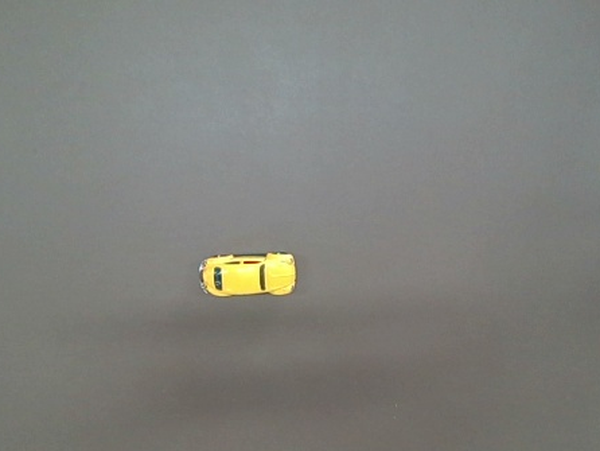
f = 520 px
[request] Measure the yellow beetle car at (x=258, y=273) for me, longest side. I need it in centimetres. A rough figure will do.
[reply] Roughly 11 centimetres.
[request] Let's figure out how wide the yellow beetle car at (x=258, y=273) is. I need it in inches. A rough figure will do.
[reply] That'd be about 2 inches.
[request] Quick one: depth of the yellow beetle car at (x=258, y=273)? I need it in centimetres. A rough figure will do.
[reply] About 59 centimetres.
